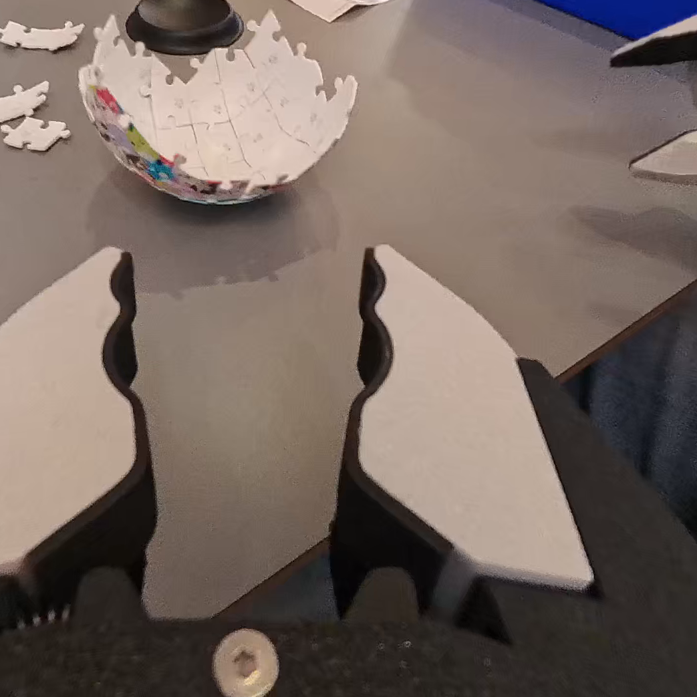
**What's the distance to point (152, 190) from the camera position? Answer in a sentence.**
Along the camera's viewing axis, point (152, 190) is 28.1 cm out.

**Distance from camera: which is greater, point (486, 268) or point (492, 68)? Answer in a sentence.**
As for point (486, 268) and point (492, 68), the farther away is point (492, 68).

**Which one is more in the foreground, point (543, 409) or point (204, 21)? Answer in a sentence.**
In the depth comparison of point (543, 409) and point (204, 21), the closer one is point (543, 409).

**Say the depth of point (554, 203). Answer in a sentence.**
The distance between the lens and point (554, 203) is 33.0 cm.

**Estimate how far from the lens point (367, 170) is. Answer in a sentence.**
The distance from the camera to point (367, 170) is 31.9 cm.

